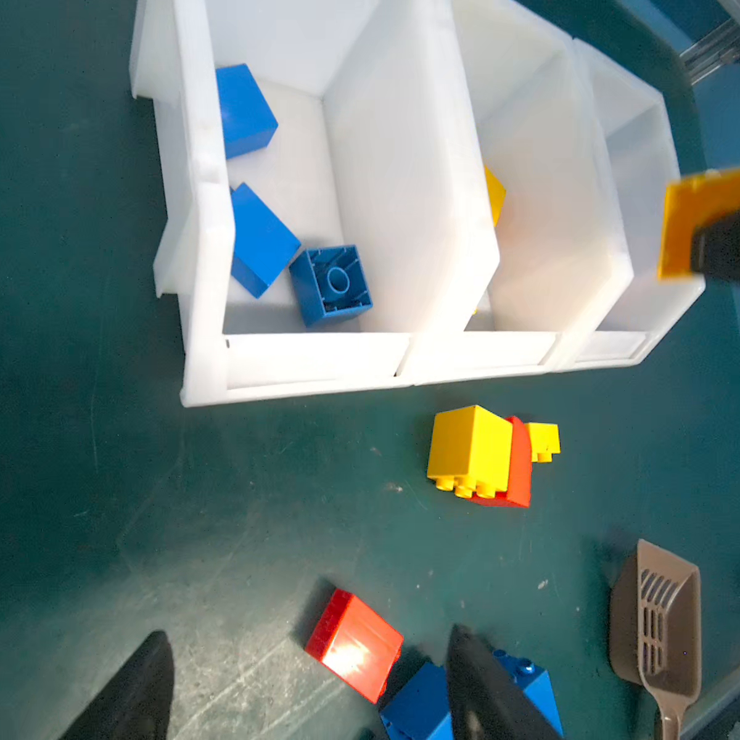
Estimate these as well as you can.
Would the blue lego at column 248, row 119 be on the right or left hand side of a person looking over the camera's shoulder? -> left
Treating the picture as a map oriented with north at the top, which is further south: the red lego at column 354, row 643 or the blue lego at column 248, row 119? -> the red lego
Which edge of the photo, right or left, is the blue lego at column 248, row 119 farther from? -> right
